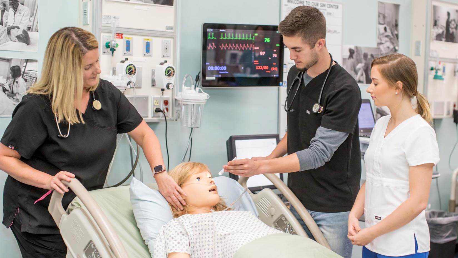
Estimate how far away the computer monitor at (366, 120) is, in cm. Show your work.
Edges: (366, 99), (366, 137)
Actual size ≈ 31.7 cm
Size in pixels = 137 - 99 = 38 px
Focal length ≈ 430 px
Depth = focal length × actual size / size in pixels = 430 × 31.7 / 38 = 358.7 cm
